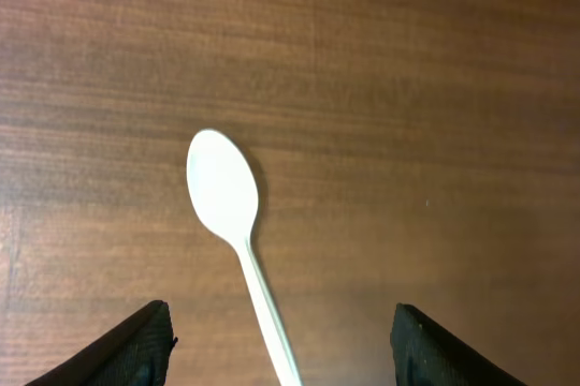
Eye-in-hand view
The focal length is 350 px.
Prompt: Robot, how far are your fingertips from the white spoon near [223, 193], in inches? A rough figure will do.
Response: approx. 5 in

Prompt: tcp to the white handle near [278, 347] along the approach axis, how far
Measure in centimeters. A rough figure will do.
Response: approx. 7 cm

